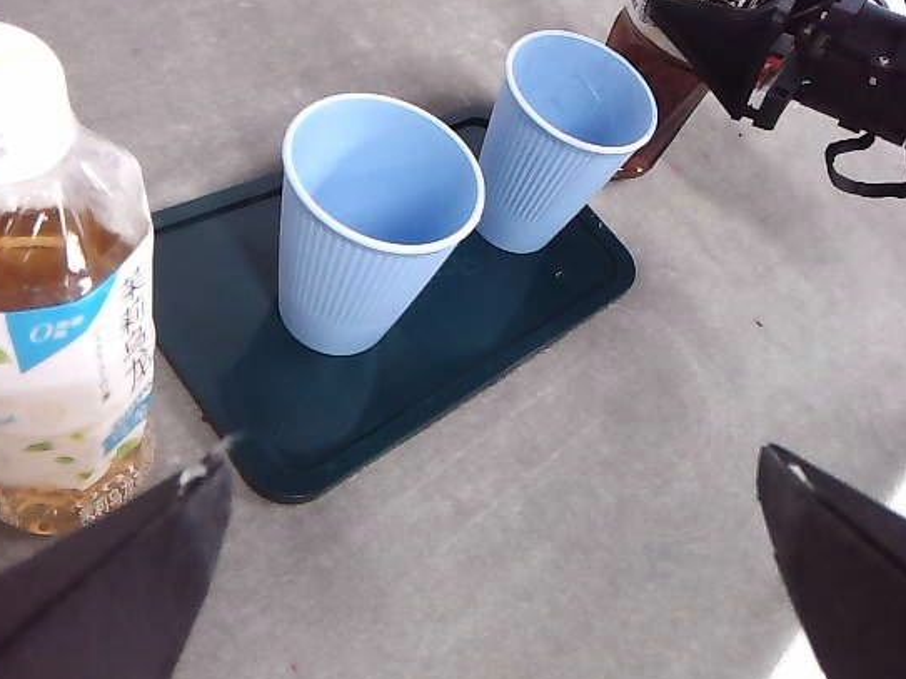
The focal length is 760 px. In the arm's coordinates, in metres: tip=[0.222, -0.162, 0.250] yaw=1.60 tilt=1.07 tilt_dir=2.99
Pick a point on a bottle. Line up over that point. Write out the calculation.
Bottle: at (52, 234)
Where the gripper would land: below the image
Offset right in the image: about -0.091 m
Offset up in the image: about 0.061 m
Image right, in the arm's axes = (cos(yaw), sin(yaw)) = (cos(1.60), sin(1.60)) = (-0.029, 1.000)
Image up, in the arm's axes = (-sin(yaw), cos(yaw)) = (-1.000, -0.029)
Move = offset right * image right + offset up * image up = -0.091 * (-0.029, 1.000) + 0.061 * (-1.000, -0.029) = (-0.058, -0.093) m
New position = tip + move = (0.222, -0.162) + (-0.058, -0.093) = (0.164, -0.255) m
Length of the move = sqrt((-0.058)^2 + (-0.093)^2) = 0.110 m
Lined up to begin with (within 0.02 m)? 0.110 >= 0.02, so no
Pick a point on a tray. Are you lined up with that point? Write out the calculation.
Tray: at (311, 414)
Where the gripper would land: below the image
Offset right in the image: about -0.025 m
Offset up in the image: about 0.125 m
Image right, in the arm's axes = (cos(yaw), sin(yaw)) = (cos(1.60), sin(1.60)) = (-0.029, 1.000)
Image up, in the arm's axes = (-sin(yaw), cos(yaw)) = (-1.000, -0.029)
Move = offset right * image right + offset up * image up = -0.025 * (-0.029, 1.000) + 0.125 * (-1.000, -0.029) = (-0.124, -0.029) m
New position = tip + move = (0.222, -0.162) + (-0.124, -0.029) = (0.098, -0.191) m
Length of the move = sqrt((-0.124)^2 + (-0.029)^2) = 0.127 m
Lined up (within 0.02 m)? 0.127 >= 0.02, so no
